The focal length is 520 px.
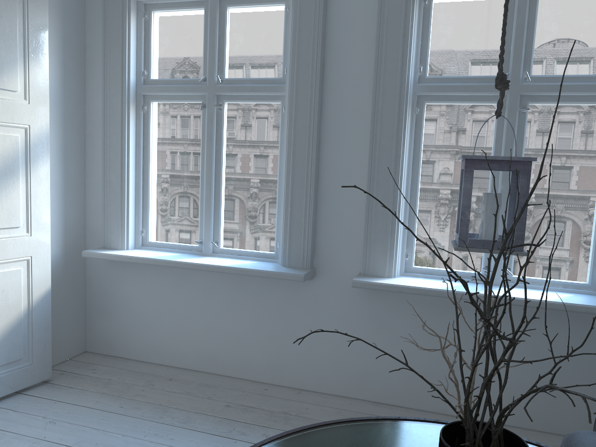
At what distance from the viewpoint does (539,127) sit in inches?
105

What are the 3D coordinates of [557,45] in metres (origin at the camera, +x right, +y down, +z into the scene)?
(1.31, -0.95, 2.61)

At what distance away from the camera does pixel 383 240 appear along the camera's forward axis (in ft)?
9.28

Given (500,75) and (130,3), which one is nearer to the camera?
(500,75)

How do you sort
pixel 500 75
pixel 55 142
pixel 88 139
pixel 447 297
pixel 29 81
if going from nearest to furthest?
pixel 500 75 < pixel 447 297 < pixel 29 81 < pixel 55 142 < pixel 88 139

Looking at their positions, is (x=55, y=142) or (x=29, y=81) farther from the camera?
(x=55, y=142)

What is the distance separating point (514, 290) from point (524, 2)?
146 centimetres

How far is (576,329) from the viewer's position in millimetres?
2639

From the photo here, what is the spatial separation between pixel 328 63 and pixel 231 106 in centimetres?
66

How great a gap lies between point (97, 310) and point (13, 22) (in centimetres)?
183

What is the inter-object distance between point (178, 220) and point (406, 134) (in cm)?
154

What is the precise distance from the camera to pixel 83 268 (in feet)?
11.5

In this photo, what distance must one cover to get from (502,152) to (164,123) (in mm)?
2047

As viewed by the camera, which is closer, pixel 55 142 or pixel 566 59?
pixel 566 59

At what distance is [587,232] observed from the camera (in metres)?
2.65

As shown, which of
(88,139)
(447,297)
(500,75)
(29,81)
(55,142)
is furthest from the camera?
(88,139)

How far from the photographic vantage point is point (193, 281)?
10.8 feet

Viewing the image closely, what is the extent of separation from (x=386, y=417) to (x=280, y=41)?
2221 mm

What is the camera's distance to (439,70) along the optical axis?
279cm

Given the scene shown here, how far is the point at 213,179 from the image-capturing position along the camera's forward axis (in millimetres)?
3211

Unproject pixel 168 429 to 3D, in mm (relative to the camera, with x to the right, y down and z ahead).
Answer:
(-645, 981, 2571)

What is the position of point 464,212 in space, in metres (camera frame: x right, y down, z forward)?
(0.55, -0.07, 1.72)

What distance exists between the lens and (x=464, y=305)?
2.79 meters
